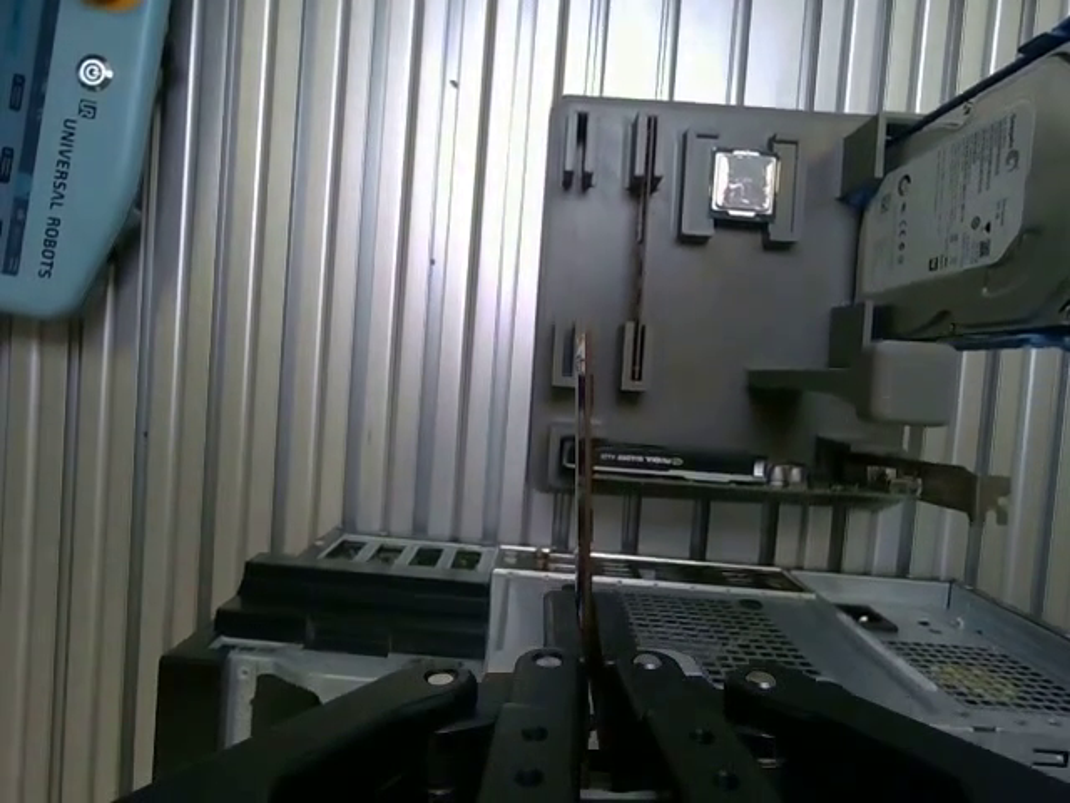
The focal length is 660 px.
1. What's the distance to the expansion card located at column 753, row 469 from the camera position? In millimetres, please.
292
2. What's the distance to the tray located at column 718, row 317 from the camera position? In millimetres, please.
359
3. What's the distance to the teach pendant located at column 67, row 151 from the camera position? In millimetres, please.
319
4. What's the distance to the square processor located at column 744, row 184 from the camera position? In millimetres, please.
344
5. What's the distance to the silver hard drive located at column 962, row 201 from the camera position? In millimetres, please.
272
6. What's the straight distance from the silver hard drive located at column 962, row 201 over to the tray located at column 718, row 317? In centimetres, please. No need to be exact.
12
